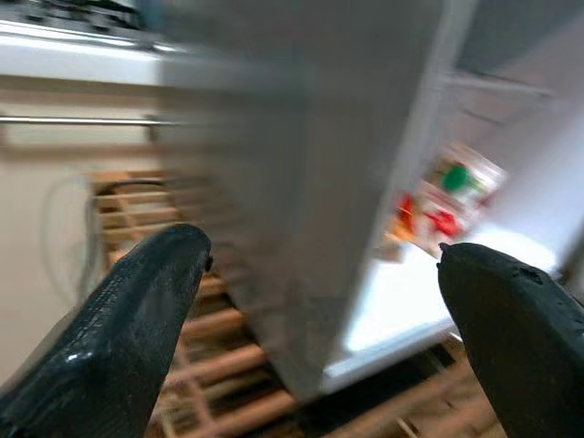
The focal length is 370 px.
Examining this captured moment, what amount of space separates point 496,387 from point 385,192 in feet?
0.305

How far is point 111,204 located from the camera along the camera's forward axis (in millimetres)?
479

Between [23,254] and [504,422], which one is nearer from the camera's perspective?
[504,422]

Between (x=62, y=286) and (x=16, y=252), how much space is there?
90mm

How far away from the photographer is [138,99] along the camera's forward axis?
49.9cm

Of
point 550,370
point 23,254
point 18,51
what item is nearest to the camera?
point 550,370

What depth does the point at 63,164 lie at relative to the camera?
1.621 feet

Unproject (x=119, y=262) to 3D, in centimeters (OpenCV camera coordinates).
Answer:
(-3.4, 0.9, 7.3)

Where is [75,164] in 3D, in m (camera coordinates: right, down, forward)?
(-0.297, -0.073, 0.502)

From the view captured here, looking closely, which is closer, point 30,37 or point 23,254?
point 30,37

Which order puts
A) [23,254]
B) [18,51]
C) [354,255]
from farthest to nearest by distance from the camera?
[23,254] → [18,51] → [354,255]

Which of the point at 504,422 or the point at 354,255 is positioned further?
the point at 354,255

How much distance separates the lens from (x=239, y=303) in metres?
0.331

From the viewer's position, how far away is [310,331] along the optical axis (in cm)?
23.5

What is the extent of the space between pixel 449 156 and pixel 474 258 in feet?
1.163

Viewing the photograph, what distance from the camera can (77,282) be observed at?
0.590 metres

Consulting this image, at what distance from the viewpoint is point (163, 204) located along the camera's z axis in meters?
0.498

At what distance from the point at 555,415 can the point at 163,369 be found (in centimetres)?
7.4

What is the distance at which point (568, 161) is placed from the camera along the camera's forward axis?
448 mm

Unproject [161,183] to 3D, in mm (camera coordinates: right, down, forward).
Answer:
(-186, -48, 525)

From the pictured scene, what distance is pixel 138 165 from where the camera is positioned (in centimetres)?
54.4

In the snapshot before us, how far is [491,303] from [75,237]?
599 millimetres

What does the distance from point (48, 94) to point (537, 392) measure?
1.790ft
